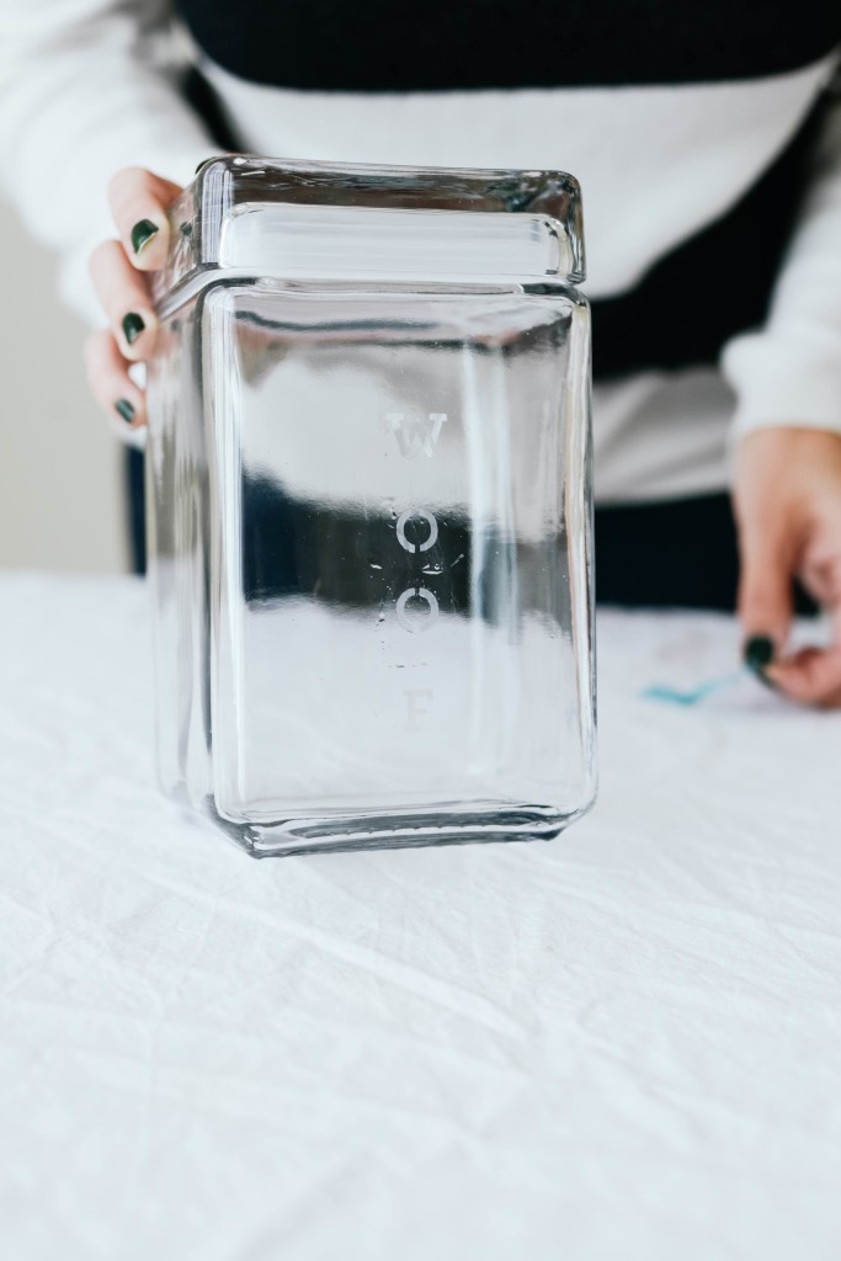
Roughly how long would you say the glass jar at pixel (373, 505) is?
A. 21.0 cm B. 14.1 cm
A
Does the glass jar at pixel (373, 505) measure less than 30 cm from side to side?
A. No B. Yes
B
Depth of the glass jar at pixel (373, 505) from the viewer?
A. 82.0 cm B. 58.2 cm
B
